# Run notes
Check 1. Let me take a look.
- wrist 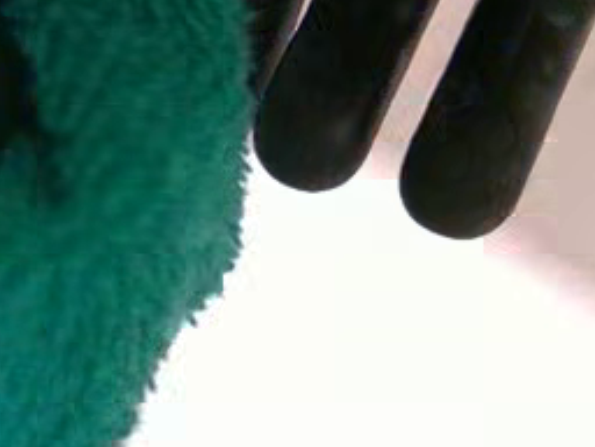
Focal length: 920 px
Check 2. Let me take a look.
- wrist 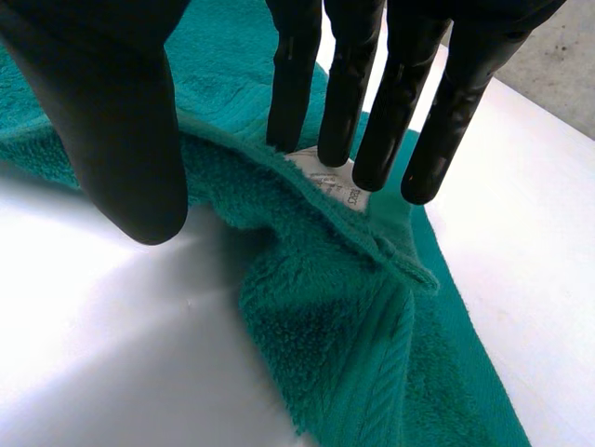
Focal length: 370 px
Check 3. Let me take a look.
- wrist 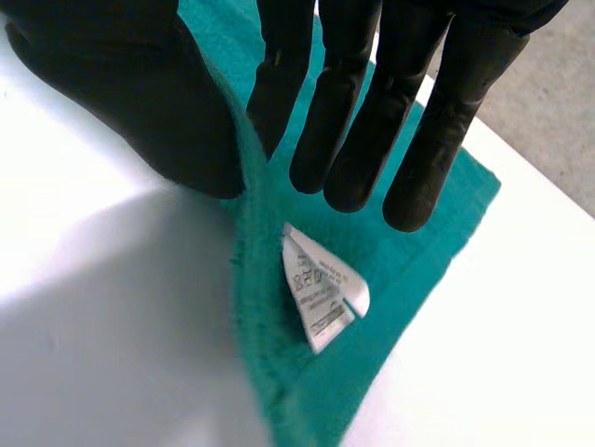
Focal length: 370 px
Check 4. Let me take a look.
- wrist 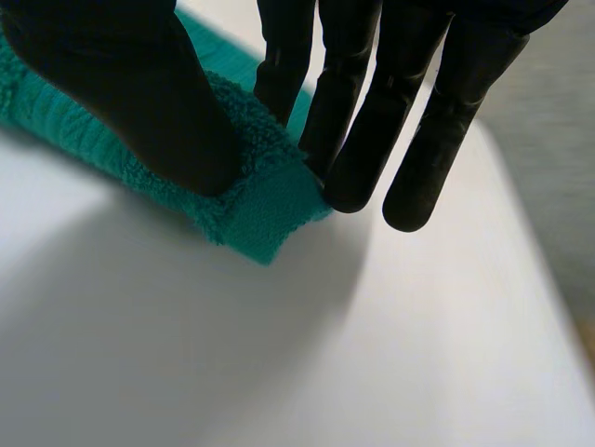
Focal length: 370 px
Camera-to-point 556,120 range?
23 inches.
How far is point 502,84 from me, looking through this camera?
23 inches.
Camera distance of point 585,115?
22 inches.
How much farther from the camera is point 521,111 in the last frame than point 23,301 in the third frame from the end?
18 inches.
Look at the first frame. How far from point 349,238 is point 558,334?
5 inches.
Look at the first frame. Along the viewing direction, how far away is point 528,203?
24 inches.
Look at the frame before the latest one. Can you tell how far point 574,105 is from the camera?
21 inches.
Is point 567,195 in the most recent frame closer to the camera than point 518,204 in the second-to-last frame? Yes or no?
No.
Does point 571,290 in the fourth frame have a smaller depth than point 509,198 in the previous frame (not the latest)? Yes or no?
No.
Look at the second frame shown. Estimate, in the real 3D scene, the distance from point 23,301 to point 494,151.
17 inches.
